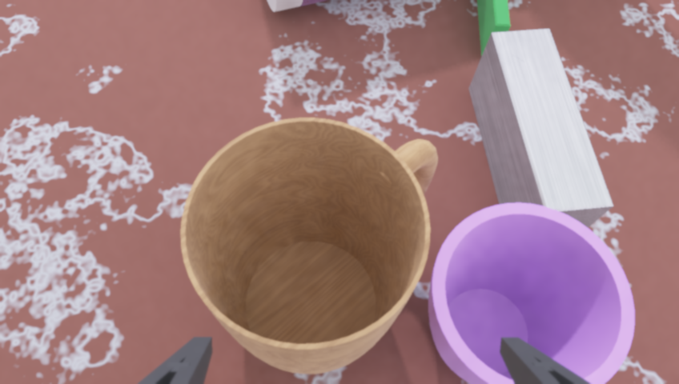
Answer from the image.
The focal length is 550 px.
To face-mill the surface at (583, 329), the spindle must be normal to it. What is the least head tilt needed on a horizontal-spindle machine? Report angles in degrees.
10
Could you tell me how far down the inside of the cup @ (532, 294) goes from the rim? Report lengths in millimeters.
61
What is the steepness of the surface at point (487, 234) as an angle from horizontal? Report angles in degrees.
82
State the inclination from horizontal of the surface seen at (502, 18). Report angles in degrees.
0
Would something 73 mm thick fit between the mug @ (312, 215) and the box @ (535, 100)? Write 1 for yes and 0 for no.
0
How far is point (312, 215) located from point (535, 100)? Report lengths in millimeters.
113
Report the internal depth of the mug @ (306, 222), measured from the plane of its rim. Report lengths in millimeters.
95
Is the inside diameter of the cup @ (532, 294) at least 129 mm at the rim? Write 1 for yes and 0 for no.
0
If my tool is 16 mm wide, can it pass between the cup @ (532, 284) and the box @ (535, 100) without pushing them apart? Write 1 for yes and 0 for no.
0
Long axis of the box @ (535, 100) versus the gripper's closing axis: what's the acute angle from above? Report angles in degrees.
84
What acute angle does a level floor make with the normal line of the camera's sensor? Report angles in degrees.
64
